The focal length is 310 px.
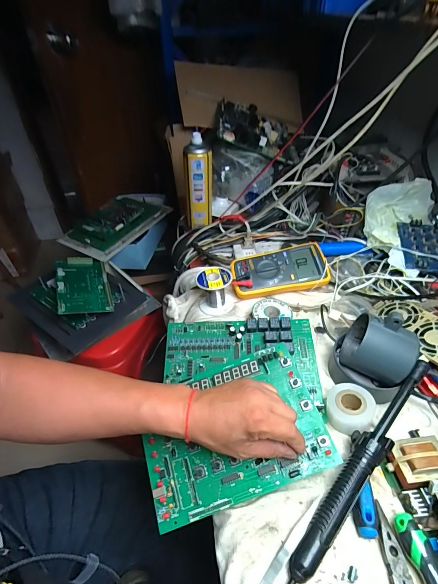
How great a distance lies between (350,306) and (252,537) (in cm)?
38.9

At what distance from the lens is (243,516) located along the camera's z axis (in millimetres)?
334

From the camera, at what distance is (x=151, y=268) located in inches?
40.68

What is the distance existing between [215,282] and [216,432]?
26.7 cm

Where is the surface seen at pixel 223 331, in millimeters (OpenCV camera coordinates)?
(7, 64, 492)

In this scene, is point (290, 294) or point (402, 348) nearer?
point (402, 348)

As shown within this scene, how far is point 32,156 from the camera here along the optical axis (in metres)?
1.494

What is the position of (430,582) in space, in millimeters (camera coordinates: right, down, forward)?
(196, 269, 276)

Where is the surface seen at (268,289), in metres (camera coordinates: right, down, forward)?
(0.092, -0.003, 0.579)

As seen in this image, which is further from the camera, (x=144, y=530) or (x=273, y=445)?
(x=144, y=530)

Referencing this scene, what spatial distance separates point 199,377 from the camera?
415 millimetres

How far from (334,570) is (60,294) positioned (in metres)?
0.694

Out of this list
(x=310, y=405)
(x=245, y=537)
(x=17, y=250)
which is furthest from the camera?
(x=17, y=250)

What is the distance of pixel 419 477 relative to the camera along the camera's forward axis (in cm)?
33.5

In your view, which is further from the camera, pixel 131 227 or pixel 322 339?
pixel 131 227

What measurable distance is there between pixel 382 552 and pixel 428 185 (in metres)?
0.648

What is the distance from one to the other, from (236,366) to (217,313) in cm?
16.4

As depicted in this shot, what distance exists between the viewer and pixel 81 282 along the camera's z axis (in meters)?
0.753

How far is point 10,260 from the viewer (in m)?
1.520

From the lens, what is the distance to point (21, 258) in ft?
5.048

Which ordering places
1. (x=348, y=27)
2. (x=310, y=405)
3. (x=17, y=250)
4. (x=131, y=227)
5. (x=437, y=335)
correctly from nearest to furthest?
(x=310, y=405) < (x=437, y=335) < (x=348, y=27) < (x=131, y=227) < (x=17, y=250)

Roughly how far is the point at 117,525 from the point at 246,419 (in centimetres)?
32.5

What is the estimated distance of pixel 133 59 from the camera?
1002mm
